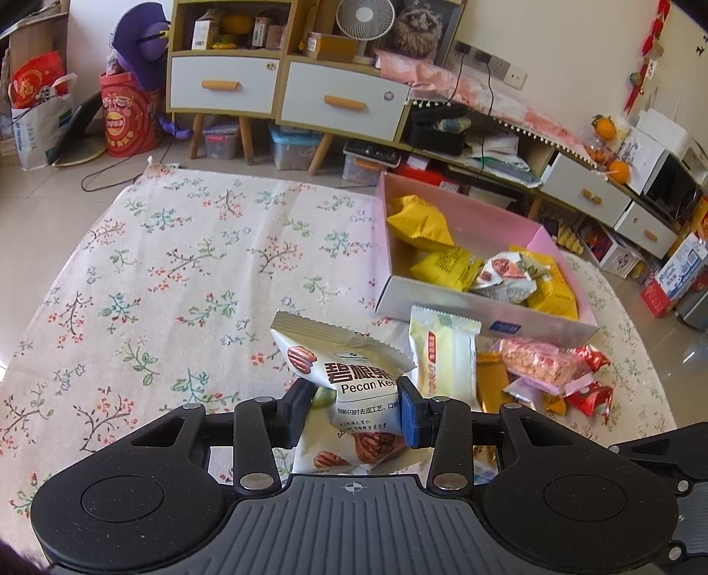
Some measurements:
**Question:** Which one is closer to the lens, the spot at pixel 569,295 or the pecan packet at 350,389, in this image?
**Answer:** The pecan packet at 350,389

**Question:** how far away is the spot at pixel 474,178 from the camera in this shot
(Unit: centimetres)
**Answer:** ~105.4 cm

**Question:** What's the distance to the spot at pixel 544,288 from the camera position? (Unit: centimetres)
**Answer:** ~32.6 cm

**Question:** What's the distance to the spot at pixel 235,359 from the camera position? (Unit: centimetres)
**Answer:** ~23.3 cm

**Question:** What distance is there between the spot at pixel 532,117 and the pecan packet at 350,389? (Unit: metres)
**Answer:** ~1.196 m

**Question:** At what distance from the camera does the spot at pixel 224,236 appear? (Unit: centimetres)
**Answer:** ~31.6 cm

